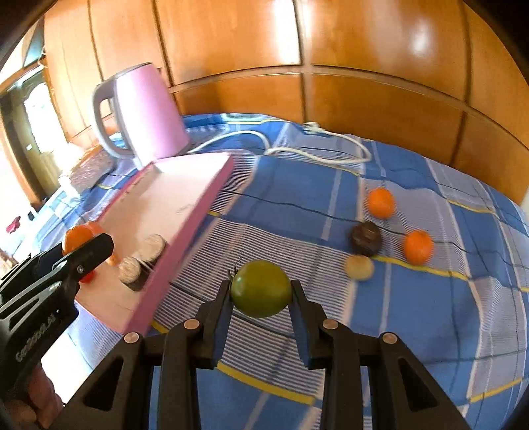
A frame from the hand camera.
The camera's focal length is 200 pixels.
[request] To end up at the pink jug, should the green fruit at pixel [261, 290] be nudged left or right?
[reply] left
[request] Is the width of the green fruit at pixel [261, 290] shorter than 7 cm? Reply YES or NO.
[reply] YES
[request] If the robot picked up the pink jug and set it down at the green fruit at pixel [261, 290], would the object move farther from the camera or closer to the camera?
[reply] closer
